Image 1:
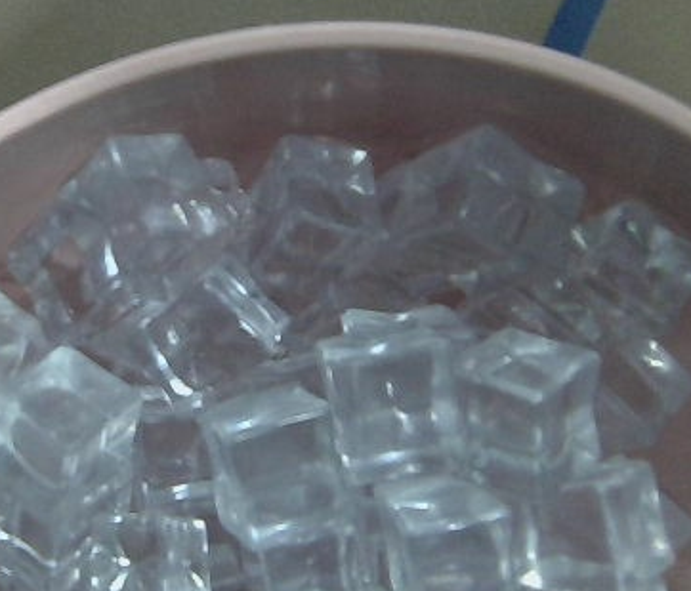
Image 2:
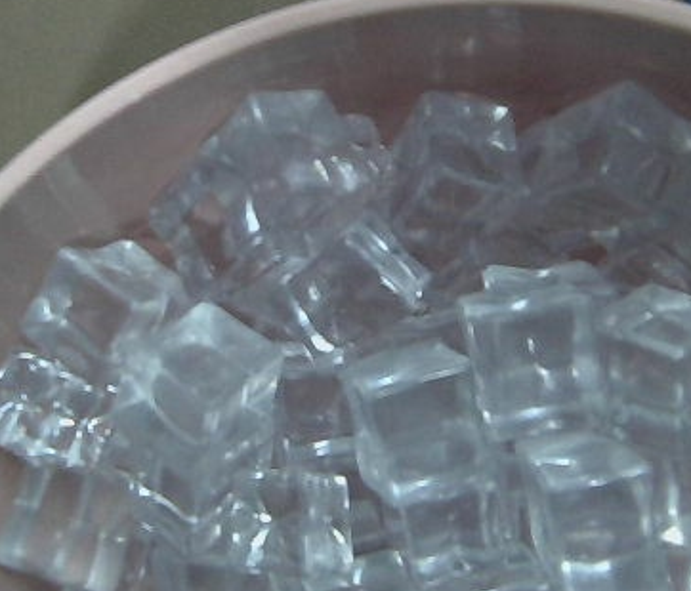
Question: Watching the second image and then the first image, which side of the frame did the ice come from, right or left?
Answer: right

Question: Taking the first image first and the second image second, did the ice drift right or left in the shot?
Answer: right

